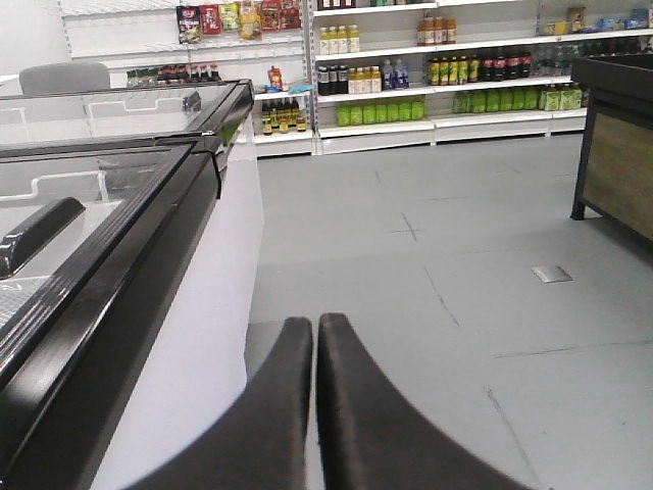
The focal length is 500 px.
How far away does the point at (629, 130) sit from the point where this was shot? Give it in m. Tell me briefly. It's about 2.0 m away.
What distance is the white chest freezer located at (198, 306) from the camera at? Give it in m. Tell me briefly. Maybe 0.7 m.
